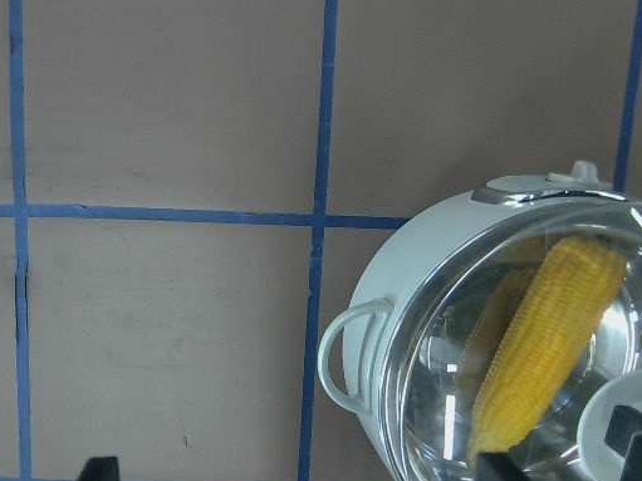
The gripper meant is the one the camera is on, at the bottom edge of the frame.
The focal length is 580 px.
Query: how much do i slide the jaws over and up or down so they're lined up on the corn near column 579, row 276
1) 21 centimetres to the left, 2 centimetres up
2) 21 centimetres to the left, 2 centimetres down
3) 21 centimetres to the right, 2 centimetres down
4) 21 centimetres to the right, 2 centimetres up
Result: 4) 21 centimetres to the right, 2 centimetres up
